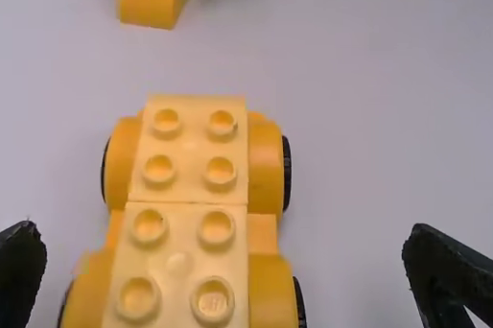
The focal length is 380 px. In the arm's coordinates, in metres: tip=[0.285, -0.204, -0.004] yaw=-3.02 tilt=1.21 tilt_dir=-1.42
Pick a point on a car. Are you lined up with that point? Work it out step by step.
Car: pixel (188, 202)
Spot straight below the gripper: (222, 244)
Error right in the picture ≈ -0.008 m
Error up in the picture ≈ 0.009 m
Picture right, in the arm's axes = (cos(yaw), sin(yaw)) = (cos(-3.02), sin(-3.02)) = (-0.993, -0.121)
Picture up, in the arm's axes = (-sin(yaw), cos(yaw)) = (0.121, -0.993)
Move = error right · picture right + error up · picture up = -0.008 · (-0.993, -0.121) + 0.009 · (0.121, -0.993) = (0.009, -0.008) m
Target = tip + move = (0.285, -0.204) + (0.009, -0.008) = (0.294, -0.212) m
Length of the move = √(0.009² + (-0.008)²) = 0.012 m
Lined up (within 0.02 m)? 0.012 < 0.02, so yes
